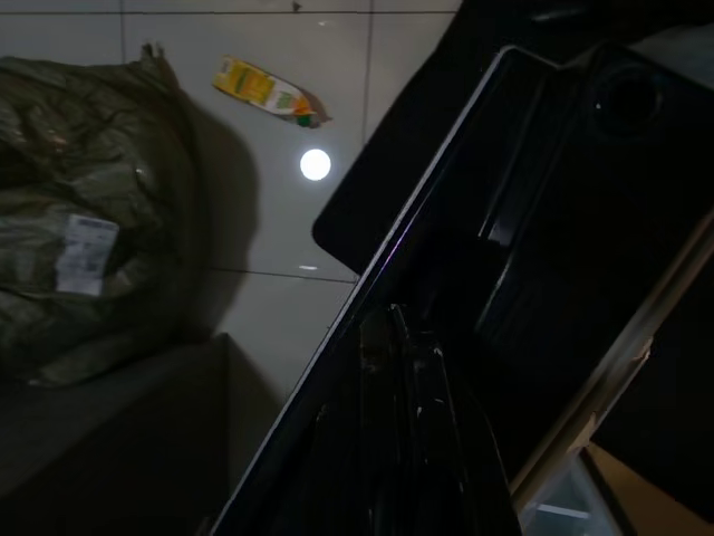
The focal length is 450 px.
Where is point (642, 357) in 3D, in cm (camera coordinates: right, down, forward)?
(8.7, 2.8, 13.7)

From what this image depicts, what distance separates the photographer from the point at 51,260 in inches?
26.98

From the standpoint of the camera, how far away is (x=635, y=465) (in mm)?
1014

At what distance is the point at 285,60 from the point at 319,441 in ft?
3.453

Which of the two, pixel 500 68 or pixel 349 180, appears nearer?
pixel 500 68

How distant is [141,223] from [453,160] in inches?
28.79

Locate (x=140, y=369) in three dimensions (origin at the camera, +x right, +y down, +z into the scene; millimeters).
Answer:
(-433, 198, 873)

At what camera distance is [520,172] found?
133 mm

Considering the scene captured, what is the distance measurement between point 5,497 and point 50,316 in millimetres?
267

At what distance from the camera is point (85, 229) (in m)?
0.690

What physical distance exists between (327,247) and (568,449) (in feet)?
2.986

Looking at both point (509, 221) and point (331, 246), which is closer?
point (509, 221)

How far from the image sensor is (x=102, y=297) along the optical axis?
744mm

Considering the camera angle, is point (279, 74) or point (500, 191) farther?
point (279, 74)

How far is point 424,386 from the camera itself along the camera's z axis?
3.02 inches

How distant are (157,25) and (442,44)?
652 mm

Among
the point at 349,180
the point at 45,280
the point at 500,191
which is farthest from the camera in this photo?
the point at 349,180

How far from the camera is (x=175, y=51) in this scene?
1019 millimetres

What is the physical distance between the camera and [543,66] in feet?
0.418

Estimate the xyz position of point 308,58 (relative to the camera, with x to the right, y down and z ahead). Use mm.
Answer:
(-112, -465, 980)

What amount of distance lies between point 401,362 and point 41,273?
0.785m

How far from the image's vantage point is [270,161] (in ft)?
3.351

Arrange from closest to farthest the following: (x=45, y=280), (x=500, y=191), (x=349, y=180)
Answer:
(x=500, y=191), (x=45, y=280), (x=349, y=180)
